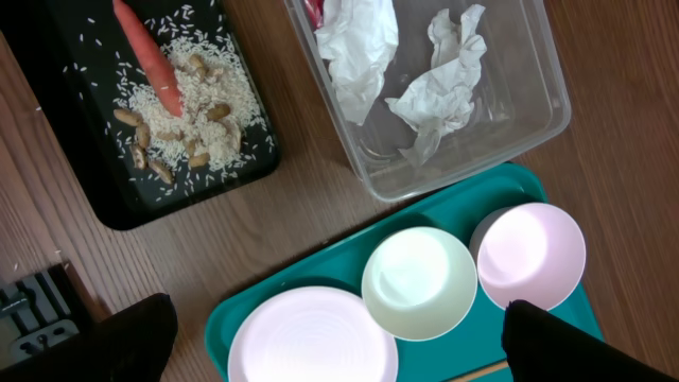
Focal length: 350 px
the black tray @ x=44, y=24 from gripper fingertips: 416 mm
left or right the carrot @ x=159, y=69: left
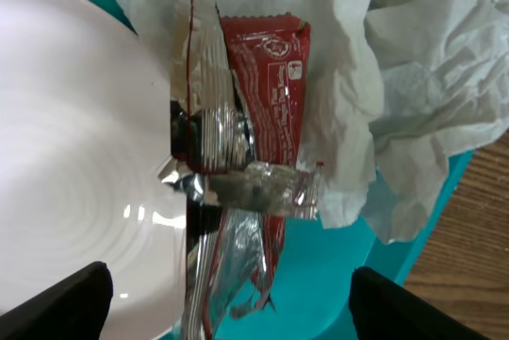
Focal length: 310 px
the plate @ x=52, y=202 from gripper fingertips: 103 mm
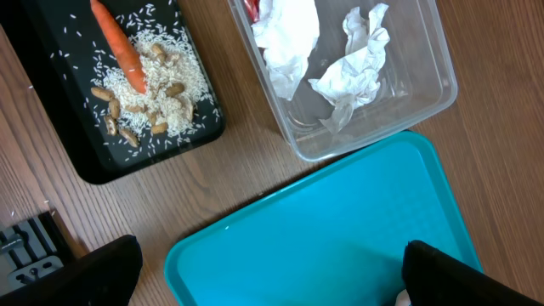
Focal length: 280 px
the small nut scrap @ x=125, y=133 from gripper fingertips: 322 mm
